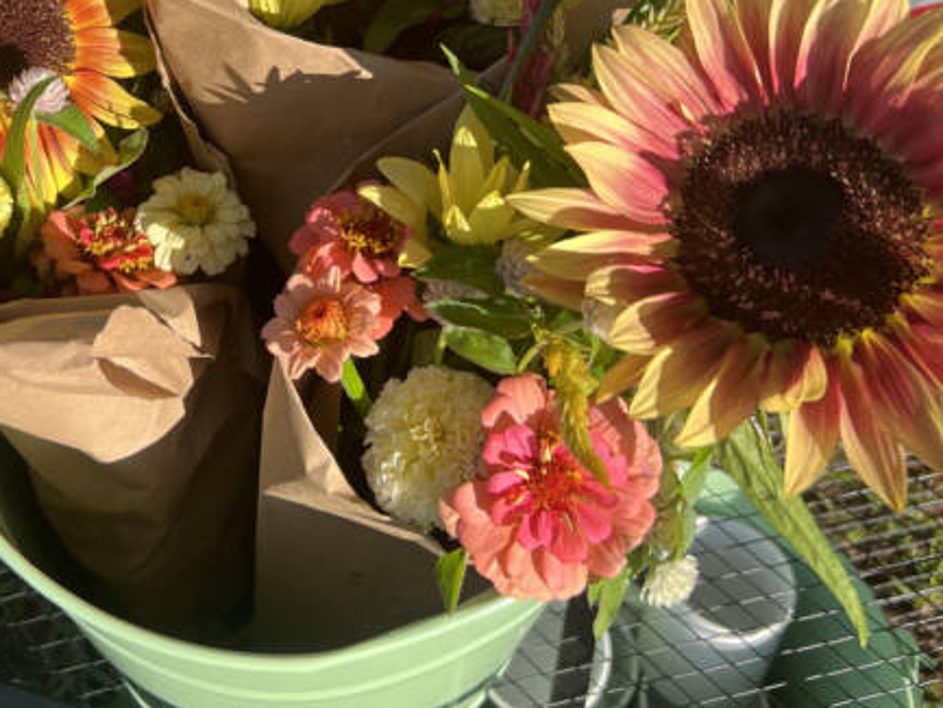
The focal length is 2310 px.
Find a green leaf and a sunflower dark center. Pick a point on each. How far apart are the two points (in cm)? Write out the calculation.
Green leaf: at (789, 517), depth ~ 75.4 cm
Sunflower dark center: at (798, 227), depth ~ 73.1 cm
Difference in the image plane ~ 9.6 cm
Depth difference = 75.4 - 73.1 = 2.3 cm
Distance = sqrt(difference in the image plane**2 + depth difference**2) = sqrt(9.6**2 + 2.3**2) = 9.9 cm
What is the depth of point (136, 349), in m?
0.789
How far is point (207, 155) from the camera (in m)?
0.863
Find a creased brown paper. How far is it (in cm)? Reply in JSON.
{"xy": [105, 421], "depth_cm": 81.1}
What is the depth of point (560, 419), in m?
0.746
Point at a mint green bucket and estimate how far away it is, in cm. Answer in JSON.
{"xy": [236, 685], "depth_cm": 83.1}
